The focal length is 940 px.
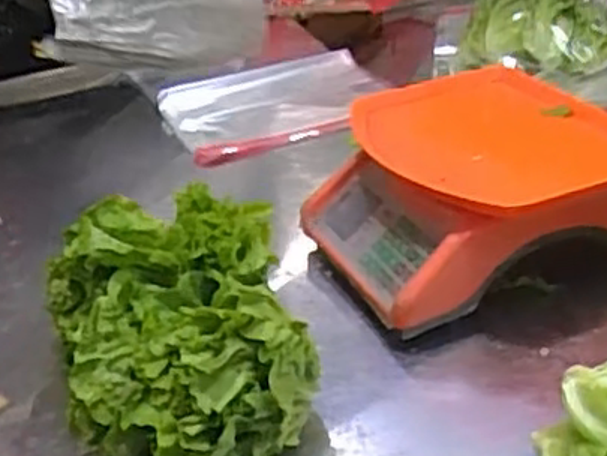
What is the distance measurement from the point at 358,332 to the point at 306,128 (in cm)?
49.5

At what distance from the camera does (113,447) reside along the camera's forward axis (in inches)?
28.26

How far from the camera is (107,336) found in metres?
0.747

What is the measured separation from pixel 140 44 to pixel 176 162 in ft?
0.642

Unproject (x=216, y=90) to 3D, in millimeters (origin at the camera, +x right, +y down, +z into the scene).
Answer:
(-133, -211, 1457)

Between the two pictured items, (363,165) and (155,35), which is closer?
(363,165)

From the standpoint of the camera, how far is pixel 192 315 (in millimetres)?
697

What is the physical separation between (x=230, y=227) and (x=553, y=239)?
30.7 centimetres

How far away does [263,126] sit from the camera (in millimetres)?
1365

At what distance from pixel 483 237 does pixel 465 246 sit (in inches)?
0.69

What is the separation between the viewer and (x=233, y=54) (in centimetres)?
144.9

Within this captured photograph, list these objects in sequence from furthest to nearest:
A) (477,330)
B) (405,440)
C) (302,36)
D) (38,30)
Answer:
1. (302,36)
2. (38,30)
3. (477,330)
4. (405,440)

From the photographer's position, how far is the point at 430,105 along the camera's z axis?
3.265 ft

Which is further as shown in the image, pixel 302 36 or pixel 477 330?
pixel 302 36

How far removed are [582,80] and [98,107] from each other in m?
0.771

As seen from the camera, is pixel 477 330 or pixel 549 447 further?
pixel 477 330

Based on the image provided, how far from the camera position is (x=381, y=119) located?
99.1 centimetres

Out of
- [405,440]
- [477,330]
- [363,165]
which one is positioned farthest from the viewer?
[363,165]

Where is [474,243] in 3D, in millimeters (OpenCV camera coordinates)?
(147, 14, 805)

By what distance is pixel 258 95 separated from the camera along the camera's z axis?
1.422m

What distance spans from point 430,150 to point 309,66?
19.73 inches

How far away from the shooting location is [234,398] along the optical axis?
645 mm

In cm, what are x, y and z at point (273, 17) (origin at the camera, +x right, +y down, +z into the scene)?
(-5.0, -35.3, 157.9)
